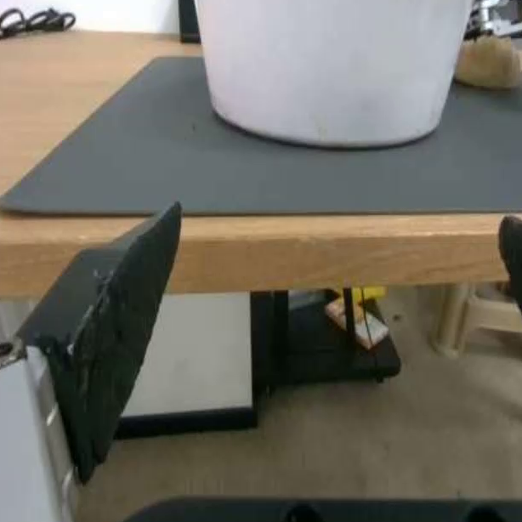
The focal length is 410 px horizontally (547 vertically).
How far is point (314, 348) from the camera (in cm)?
127.0
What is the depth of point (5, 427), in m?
0.064
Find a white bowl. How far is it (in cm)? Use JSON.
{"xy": [331, 36], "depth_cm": 25.5}
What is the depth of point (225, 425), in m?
1.099
